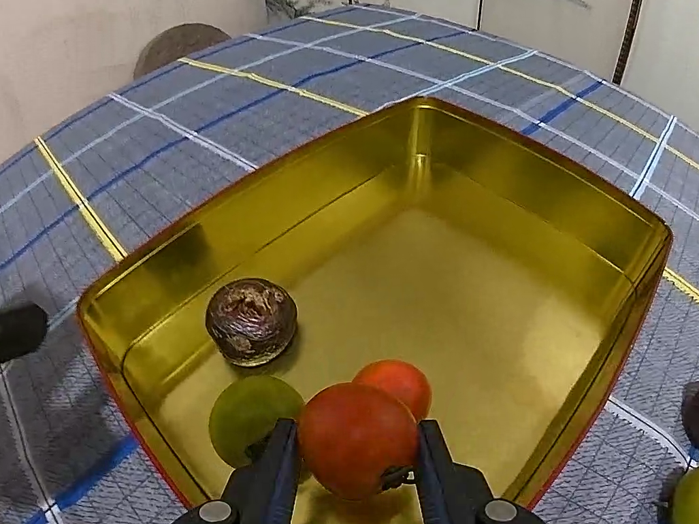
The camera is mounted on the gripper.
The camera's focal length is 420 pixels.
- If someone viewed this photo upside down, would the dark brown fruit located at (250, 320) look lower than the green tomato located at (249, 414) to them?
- yes
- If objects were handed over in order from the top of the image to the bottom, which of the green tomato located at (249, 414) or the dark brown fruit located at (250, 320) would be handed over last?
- the green tomato
